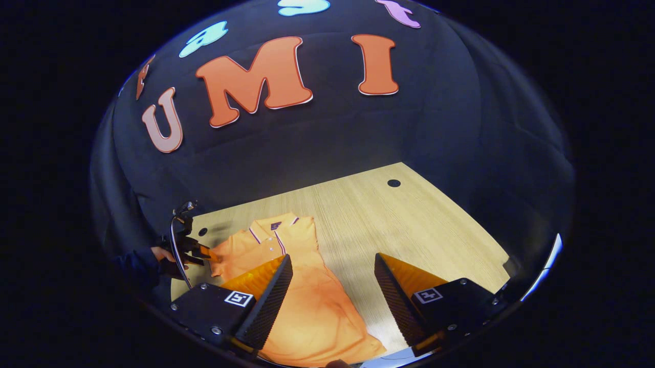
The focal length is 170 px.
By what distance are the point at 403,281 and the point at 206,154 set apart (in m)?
0.676

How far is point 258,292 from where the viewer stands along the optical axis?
78 millimetres

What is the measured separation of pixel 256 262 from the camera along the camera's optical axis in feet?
1.273

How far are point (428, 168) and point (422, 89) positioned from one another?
1.392 feet

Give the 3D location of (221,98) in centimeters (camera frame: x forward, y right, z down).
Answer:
(35.6, -33.6, -31.6)

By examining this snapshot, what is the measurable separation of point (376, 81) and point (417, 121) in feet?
0.909

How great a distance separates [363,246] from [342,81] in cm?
56.3

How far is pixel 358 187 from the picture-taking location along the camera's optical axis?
634 mm

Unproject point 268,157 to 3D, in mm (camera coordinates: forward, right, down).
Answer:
(562, -221, -126)

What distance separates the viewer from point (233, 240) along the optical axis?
470 mm

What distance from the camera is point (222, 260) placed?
0.394 meters

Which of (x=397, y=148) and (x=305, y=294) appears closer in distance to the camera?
(x=305, y=294)

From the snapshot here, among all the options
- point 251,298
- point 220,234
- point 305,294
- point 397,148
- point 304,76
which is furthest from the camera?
point 397,148

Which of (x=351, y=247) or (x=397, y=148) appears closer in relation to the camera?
(x=351, y=247)

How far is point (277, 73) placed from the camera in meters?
0.355

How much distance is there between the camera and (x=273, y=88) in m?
0.388

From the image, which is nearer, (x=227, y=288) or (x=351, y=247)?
(x=227, y=288)

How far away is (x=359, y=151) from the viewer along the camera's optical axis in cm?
63.6

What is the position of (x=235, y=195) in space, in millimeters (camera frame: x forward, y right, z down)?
(634, -409, 36)

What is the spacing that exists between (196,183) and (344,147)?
0.653 metres

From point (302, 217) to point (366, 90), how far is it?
538 mm

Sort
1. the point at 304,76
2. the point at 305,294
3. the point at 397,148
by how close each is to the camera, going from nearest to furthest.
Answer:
1. the point at 305,294
2. the point at 304,76
3. the point at 397,148

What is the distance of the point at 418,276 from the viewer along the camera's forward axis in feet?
0.294
